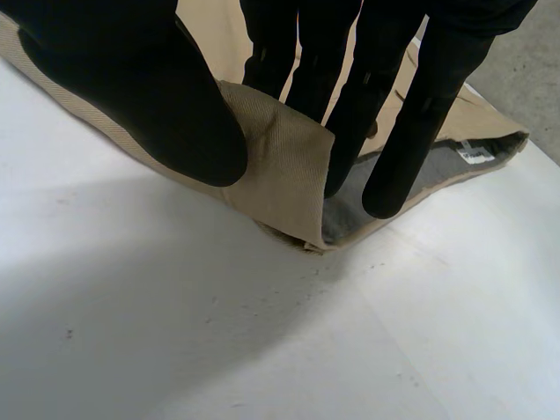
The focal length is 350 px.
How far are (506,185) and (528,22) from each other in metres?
0.36

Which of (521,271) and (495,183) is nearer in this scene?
(521,271)

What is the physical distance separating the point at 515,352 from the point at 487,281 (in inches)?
1.57

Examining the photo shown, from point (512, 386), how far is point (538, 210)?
222 millimetres

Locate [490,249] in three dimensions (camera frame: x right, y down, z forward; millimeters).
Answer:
(134, 25, 220)

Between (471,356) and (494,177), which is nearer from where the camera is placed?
(471,356)

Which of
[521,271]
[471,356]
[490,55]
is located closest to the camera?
[471,356]

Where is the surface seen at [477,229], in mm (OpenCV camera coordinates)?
(129, 13, 227)

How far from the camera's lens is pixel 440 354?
0.15m

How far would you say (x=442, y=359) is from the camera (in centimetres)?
14.5

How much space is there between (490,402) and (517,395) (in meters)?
0.02

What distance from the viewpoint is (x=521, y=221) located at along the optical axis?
27.6 cm

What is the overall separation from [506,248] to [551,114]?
1.364 ft

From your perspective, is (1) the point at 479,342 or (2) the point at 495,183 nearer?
(1) the point at 479,342

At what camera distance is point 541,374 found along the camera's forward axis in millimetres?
169

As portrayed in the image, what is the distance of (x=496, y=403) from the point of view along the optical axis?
144 mm

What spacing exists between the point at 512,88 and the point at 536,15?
0.10 metres

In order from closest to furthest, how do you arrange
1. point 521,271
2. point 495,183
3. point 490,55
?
point 521,271 → point 495,183 → point 490,55

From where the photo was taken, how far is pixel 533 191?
0.35 meters

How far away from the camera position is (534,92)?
1.721 feet

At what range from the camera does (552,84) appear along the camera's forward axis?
19.99 inches

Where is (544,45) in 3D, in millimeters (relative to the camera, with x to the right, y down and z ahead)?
(388, -242, 507)

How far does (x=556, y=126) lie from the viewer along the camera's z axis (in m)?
0.51
